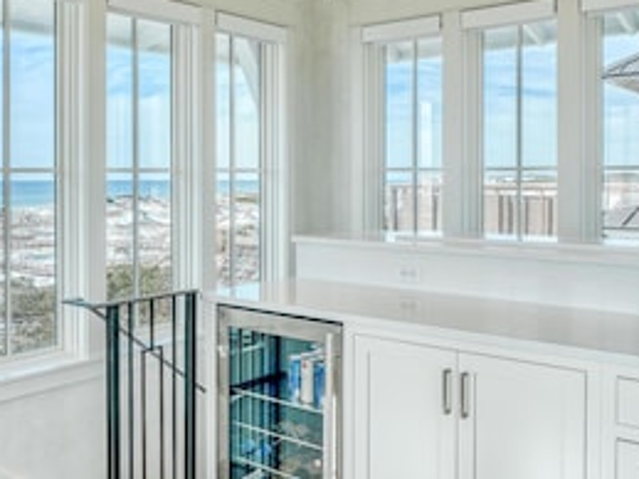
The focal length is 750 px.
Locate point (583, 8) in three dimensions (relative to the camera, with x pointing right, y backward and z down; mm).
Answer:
(1332, -3860, -1183)

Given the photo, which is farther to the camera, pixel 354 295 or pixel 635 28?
pixel 635 28

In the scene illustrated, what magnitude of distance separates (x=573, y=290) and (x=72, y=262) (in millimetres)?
2211

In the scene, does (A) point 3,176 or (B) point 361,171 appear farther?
(B) point 361,171

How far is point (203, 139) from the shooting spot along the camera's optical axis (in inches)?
161

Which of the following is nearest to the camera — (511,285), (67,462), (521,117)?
(511,285)

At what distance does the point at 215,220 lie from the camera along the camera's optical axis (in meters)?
4.25

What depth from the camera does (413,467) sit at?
2.55 meters

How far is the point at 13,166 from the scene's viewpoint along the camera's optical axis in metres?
3.23

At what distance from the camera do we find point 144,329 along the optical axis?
3.95m

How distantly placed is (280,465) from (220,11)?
2.52 meters

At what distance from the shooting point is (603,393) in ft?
7.07

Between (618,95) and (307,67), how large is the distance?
1.87 m

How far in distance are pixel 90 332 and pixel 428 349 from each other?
5.89 feet

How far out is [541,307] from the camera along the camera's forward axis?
2.78 meters

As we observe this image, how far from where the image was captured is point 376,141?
474 centimetres

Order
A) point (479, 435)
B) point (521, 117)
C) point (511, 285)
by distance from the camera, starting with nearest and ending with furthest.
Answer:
1. point (479, 435)
2. point (511, 285)
3. point (521, 117)

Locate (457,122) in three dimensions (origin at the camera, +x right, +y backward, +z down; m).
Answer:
(0.78, -4.34, -0.68)

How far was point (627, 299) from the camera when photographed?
2663 mm

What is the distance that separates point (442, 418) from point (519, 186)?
6.78ft

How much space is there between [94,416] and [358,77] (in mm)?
2553

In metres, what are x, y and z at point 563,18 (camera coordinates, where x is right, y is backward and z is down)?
(1.26, -3.94, -1.16)

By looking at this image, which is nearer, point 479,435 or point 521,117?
point 479,435
